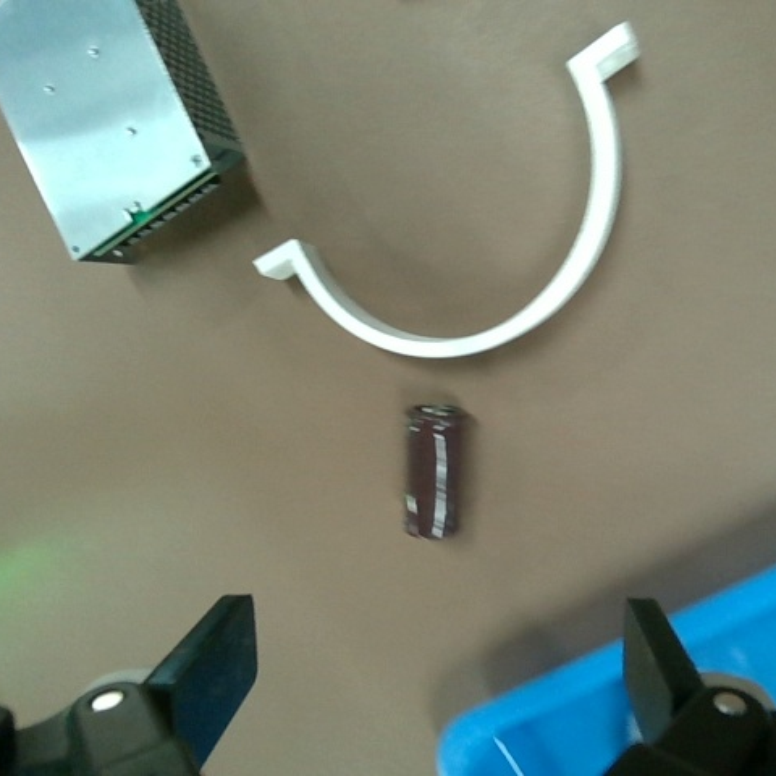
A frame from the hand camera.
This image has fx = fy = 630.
Q: is the white curved clip right of the gripper?
A: Yes
Q: Quick check: is the brown cylinder within 20 cm of the fingertips on the gripper, as the crow flies?
A: Yes
Q: vertically in the picture, does the brown cylinder go down or up to reach the white curved clip?
A: up
